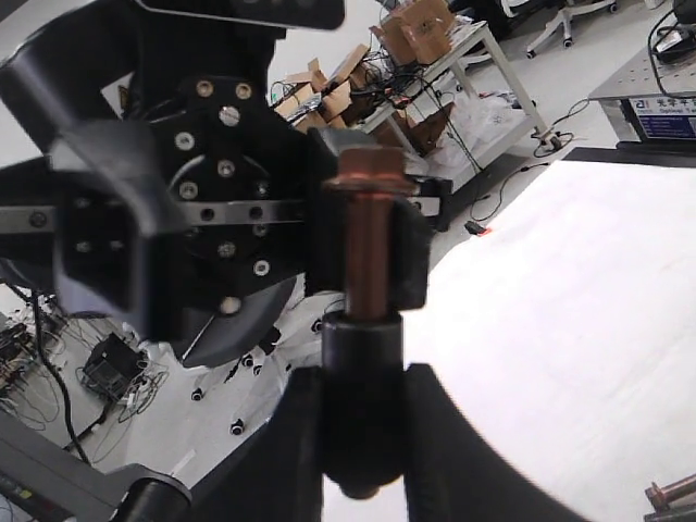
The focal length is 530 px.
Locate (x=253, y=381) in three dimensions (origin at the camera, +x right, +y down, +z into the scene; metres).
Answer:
(-0.490, 0.715, 2.626)

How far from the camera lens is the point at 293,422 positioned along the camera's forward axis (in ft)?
0.295

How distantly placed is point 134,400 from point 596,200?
11.885ft

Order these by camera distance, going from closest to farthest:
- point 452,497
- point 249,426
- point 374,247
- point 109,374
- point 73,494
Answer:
1. point 452,497
2. point 374,247
3. point 73,494
4. point 249,426
5. point 109,374

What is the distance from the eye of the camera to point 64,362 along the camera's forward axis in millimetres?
3686

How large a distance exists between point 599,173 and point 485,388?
35.6cm

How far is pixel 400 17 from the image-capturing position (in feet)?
7.619

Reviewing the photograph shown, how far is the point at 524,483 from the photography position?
0.072 m

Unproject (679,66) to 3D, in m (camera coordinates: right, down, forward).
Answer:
(0.424, -0.220, 0.695)

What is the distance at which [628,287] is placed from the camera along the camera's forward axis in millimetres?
528

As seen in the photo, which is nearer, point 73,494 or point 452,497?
point 452,497

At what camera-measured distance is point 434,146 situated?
110.16 inches

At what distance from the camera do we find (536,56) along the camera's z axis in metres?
3.649

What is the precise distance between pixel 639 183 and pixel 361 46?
1964mm

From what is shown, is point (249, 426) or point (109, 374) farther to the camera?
point (109, 374)

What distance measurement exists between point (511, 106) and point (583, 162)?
195.5 cm

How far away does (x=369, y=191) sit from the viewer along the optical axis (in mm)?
98

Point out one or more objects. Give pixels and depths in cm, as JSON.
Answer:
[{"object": "sleeve", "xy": [363, 402], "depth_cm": 10.0}, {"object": "bolt", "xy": [370, 250], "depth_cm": 10.0}]
